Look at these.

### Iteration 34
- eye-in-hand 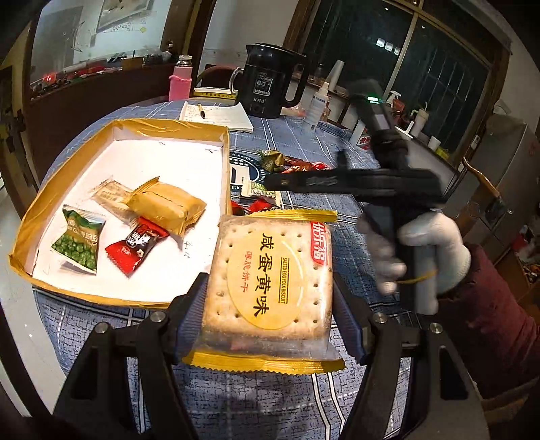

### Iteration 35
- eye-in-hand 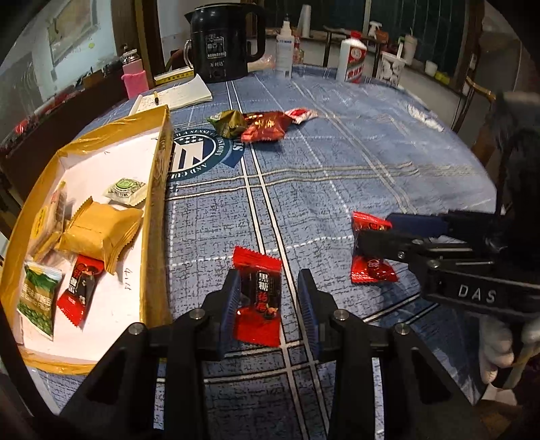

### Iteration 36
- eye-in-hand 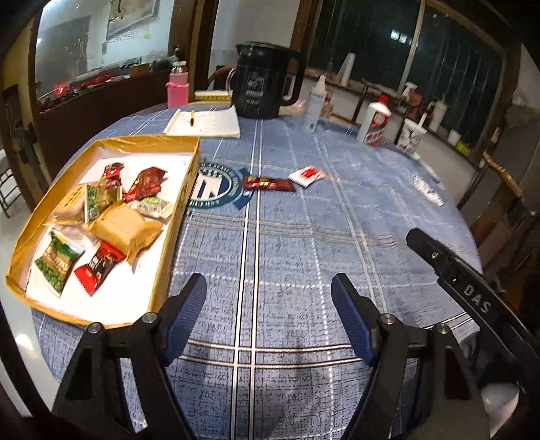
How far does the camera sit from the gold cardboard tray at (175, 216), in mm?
192 mm
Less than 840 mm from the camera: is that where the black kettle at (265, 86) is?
yes
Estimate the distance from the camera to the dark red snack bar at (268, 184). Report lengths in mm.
311 mm
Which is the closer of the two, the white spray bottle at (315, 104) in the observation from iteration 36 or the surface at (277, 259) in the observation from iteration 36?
the surface at (277, 259) in the observation from iteration 36
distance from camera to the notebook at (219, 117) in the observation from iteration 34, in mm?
464 mm
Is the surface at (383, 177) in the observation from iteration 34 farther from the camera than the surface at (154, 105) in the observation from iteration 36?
no
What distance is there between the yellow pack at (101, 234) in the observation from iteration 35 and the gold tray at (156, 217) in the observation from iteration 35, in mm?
47 mm
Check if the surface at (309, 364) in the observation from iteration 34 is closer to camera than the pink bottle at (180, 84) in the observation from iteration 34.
yes
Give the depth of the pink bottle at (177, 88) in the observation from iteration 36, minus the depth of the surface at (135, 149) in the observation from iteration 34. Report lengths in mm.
276 mm
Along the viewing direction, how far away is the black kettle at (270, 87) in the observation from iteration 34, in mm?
505 mm
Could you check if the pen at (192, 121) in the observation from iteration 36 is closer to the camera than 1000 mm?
yes
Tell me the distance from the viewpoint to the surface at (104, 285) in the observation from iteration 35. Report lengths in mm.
122 mm
